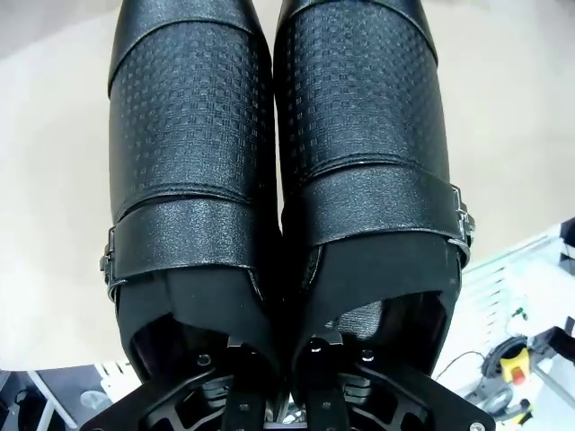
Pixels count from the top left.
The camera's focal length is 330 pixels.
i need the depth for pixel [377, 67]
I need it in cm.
10.7
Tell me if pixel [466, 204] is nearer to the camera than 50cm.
Yes.
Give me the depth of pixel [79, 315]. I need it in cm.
28.1
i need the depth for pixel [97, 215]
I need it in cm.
26.1
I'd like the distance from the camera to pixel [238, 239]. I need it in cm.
10.3
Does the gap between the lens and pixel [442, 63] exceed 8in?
Yes.
